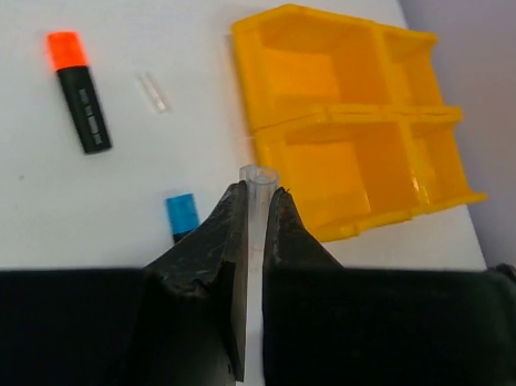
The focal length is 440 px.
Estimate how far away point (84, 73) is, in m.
0.361
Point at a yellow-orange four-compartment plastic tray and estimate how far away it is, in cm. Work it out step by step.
Location: (351, 115)
Edge pixels: (322, 10), (383, 225)
Apparent size = √((383 - 322)² + (225 - 10)²) = 223 px
Physical size ≈ 23.9 cm
Depth = focal length × physical size / apparent size = 440 × 23.9 / 223 = 47.2 cm
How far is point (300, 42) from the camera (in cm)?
51.8
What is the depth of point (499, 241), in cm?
70.3
